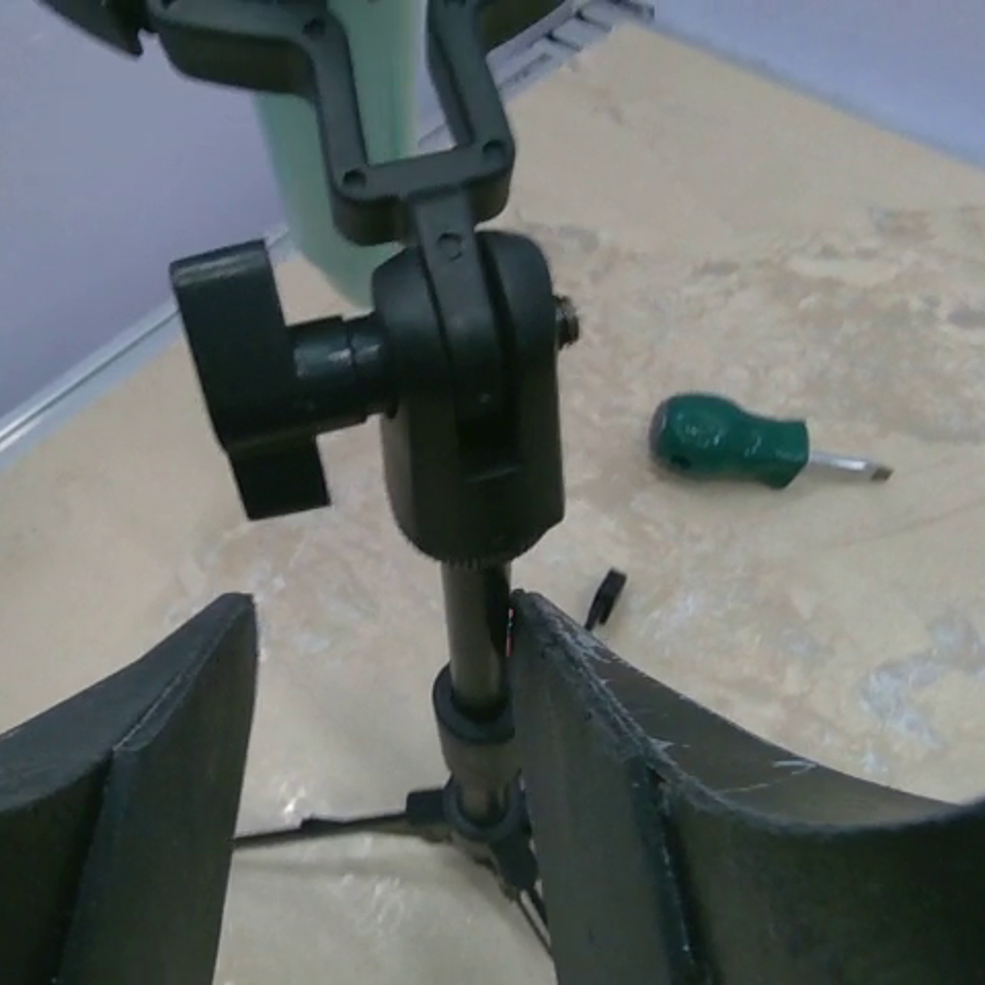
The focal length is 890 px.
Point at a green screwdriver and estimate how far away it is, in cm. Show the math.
Location: (747, 442)
Opposite edges: (649, 426), (888, 474)
Size in the image = √((888 − 649)² + (474 − 426)²) = 244 px
True size ≈ 10.0 cm
Depth = focal length × true size / size in the image = 890 × 10.0 / 244 = 36.5 cm
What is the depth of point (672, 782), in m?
0.075
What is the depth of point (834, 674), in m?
0.327
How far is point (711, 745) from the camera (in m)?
0.086
